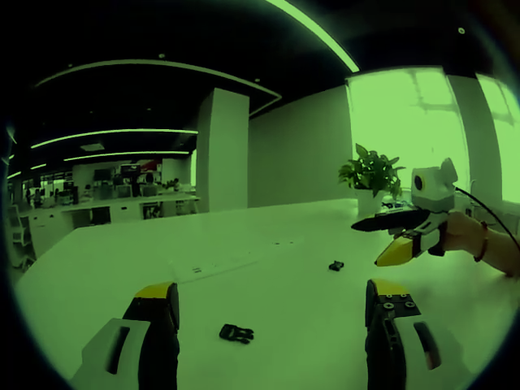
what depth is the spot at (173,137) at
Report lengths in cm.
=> 446.5
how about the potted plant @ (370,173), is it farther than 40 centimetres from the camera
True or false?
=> True.
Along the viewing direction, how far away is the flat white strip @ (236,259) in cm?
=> 31.8
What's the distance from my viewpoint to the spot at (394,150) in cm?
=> 173.2
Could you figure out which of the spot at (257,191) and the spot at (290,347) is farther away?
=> spot at (257,191)
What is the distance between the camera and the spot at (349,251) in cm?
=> 33.4
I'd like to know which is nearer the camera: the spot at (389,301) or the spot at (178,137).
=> spot at (389,301)
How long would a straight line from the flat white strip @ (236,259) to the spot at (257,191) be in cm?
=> 340.1
